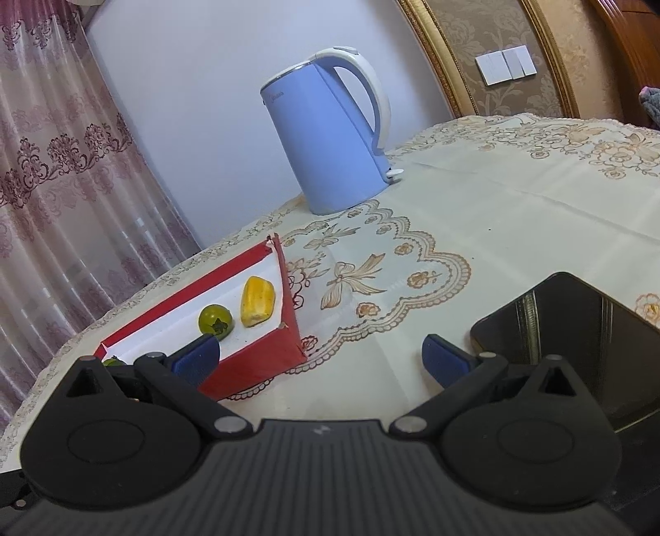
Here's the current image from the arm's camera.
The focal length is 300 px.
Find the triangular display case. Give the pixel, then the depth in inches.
not in this picture

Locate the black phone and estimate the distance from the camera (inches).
577,333, 4.3 inches

